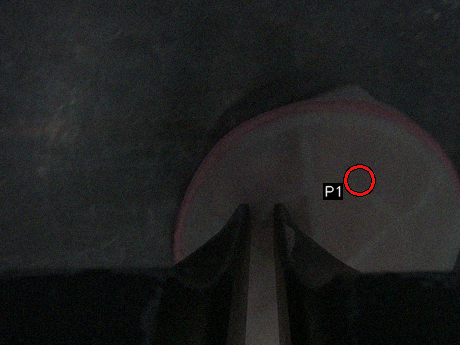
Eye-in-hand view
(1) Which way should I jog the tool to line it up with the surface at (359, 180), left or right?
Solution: right
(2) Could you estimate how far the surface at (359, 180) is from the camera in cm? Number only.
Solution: 15.5
